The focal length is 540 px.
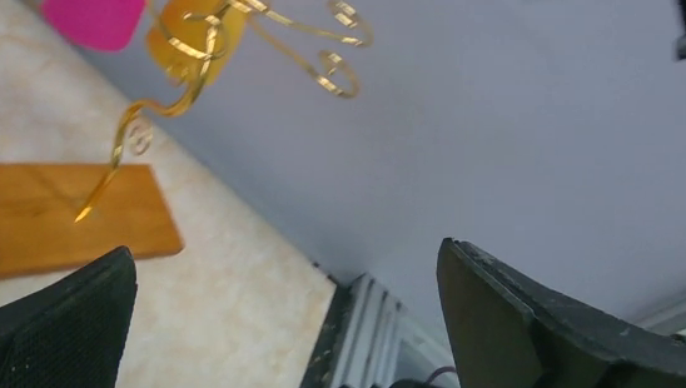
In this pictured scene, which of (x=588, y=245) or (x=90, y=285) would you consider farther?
(x=588, y=245)

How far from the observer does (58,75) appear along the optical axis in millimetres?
658

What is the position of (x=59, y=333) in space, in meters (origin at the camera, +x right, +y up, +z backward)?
(-0.051, -0.025, -0.093)

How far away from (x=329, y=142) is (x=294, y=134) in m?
0.053

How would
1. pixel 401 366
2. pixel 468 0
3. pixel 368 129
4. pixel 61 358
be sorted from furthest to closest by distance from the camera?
pixel 401 366, pixel 368 129, pixel 468 0, pixel 61 358

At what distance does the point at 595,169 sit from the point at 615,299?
213 millimetres

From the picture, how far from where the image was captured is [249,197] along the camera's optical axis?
78.5 cm

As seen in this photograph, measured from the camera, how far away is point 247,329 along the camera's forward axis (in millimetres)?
640

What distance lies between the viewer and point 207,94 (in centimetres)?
77.3

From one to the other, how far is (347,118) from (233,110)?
16.9cm

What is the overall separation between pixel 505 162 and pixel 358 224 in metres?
0.232

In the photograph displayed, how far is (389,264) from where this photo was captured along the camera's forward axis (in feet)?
2.819

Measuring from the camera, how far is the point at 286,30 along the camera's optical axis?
0.708 m

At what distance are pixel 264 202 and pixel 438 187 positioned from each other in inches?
9.91

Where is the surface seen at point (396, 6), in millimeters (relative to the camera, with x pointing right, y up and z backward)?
(63, 229, -665)

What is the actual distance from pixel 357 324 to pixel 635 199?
1.319 feet

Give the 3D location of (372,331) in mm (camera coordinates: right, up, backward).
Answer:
(41, -200, -803)

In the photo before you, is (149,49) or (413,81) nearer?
(149,49)

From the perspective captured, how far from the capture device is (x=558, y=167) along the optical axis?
0.724 metres

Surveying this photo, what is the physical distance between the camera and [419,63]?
0.694 metres

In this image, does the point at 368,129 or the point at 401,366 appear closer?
the point at 368,129

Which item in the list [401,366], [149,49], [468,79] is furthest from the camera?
[401,366]

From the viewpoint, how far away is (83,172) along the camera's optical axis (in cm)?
57.7
